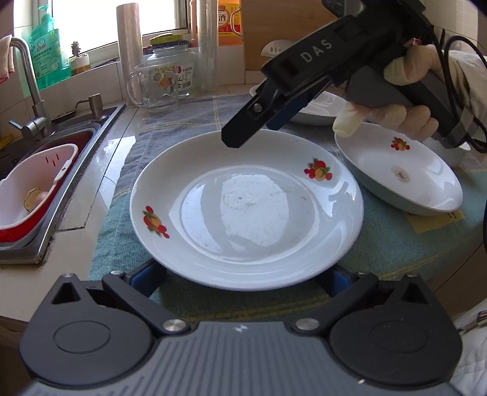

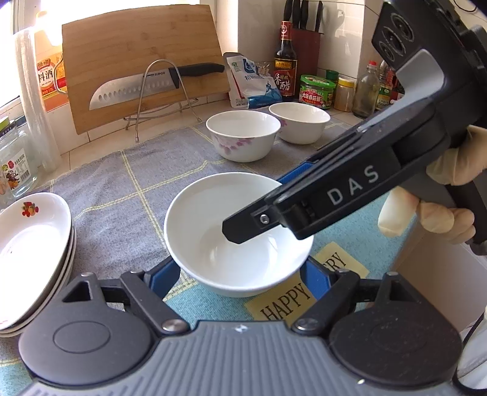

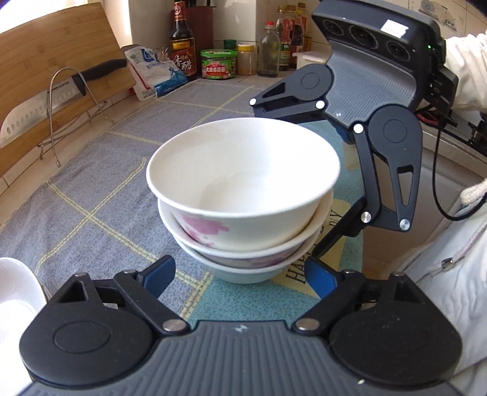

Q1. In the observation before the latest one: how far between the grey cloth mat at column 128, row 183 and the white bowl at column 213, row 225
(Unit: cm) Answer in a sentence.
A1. The segment joining the grey cloth mat at column 128, row 183 and the white bowl at column 213, row 225 has a length of 18.5 centimeters.

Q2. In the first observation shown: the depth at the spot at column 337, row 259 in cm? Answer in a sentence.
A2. Measured from the camera, the spot at column 337, row 259 is 11.3 centimeters away.

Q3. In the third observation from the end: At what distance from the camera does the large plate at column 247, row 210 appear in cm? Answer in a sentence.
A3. Looking through the camera, the large plate at column 247, row 210 is about 18.7 centimeters away.

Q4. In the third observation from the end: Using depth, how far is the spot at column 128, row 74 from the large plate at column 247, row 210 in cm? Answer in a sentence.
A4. distance from the spot at column 128, row 74 to the large plate at column 247, row 210 is roughly 44.0 centimeters

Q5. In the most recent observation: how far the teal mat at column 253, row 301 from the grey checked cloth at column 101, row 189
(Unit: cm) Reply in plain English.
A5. Straight-line distance, the teal mat at column 253, row 301 to the grey checked cloth at column 101, row 189: 22.2 centimeters.

